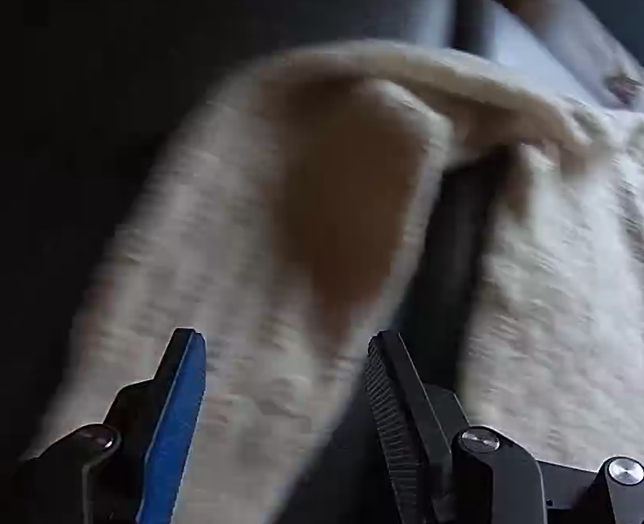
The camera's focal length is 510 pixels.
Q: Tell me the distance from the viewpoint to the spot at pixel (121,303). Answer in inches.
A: Approximately 7.5 inches.
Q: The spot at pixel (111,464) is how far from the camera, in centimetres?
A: Approximately 7.6 centimetres.
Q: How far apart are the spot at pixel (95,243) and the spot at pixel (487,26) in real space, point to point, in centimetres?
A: Approximately 41.0 centimetres.
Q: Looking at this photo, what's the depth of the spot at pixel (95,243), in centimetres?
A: Approximately 19.7 centimetres.
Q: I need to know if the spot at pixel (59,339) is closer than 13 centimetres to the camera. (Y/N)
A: N.
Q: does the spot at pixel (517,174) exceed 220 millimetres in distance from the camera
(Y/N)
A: Y.
